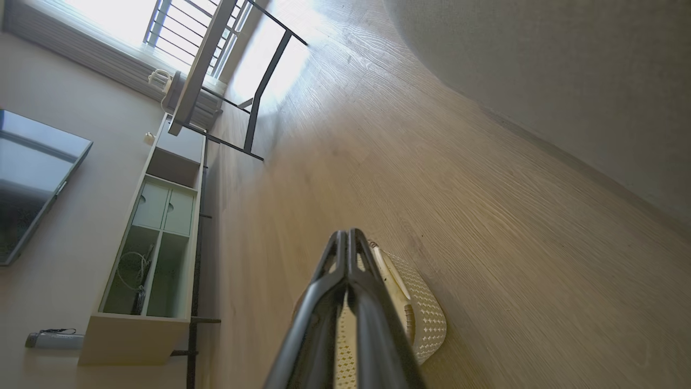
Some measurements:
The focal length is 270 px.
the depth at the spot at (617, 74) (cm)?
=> About 15.2 centimetres
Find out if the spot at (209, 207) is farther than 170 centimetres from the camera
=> Yes
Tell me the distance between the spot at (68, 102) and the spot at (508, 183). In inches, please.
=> About 134.9 inches
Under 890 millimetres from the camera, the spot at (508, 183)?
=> Yes
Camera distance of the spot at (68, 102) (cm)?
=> About 231.4 centimetres
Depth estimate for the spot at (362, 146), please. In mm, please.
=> About 859 millimetres
